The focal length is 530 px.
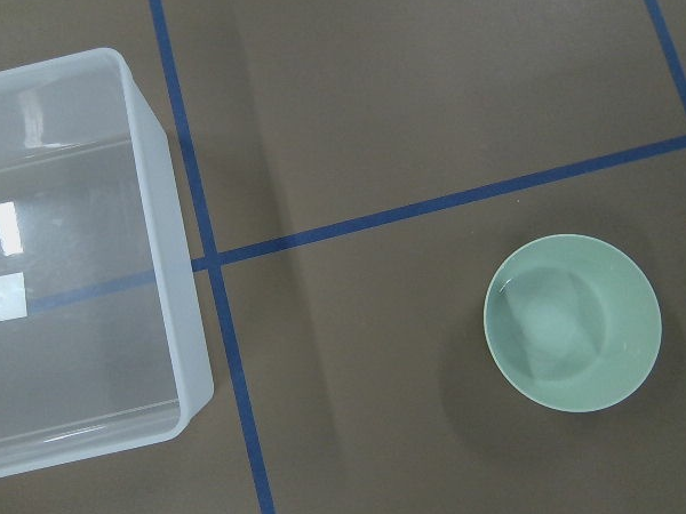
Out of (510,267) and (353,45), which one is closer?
(510,267)

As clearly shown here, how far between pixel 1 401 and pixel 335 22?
1.291ft

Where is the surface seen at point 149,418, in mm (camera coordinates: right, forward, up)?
(-135, 368, -113)

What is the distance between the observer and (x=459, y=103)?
42.7 cm

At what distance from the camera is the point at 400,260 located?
40.8cm

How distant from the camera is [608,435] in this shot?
0.388 m

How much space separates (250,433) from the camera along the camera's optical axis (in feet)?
1.275

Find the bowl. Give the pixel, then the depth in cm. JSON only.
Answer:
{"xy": [573, 322], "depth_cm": 39.9}

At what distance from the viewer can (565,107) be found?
0.427 meters

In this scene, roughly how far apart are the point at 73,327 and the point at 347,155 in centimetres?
24.7

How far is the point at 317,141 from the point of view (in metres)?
0.423

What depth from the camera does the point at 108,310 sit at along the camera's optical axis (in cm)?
40.2

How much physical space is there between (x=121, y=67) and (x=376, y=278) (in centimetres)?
22.4

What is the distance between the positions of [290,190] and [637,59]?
0.299m

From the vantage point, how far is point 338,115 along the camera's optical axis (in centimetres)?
42.6

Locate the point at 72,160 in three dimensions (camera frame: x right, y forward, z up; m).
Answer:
(-0.214, 0.420, 0.077)

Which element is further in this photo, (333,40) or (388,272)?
(333,40)
